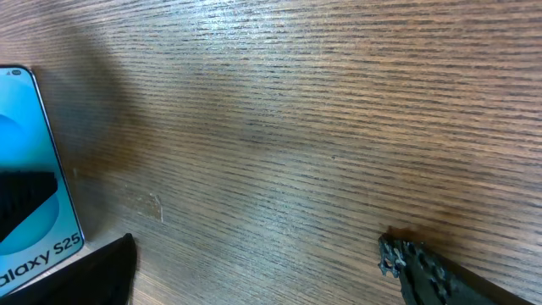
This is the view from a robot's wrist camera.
i need the depth for the phone seen at (46, 240)
Options: 12.4 centimetres | 19.3 centimetres
19.3 centimetres
Which direction and how far sideways to align the fingertips with the phone seen at (46, 240)?
Options: 15.8 centimetres to the left | 15.8 centimetres to the right
15.8 centimetres to the left
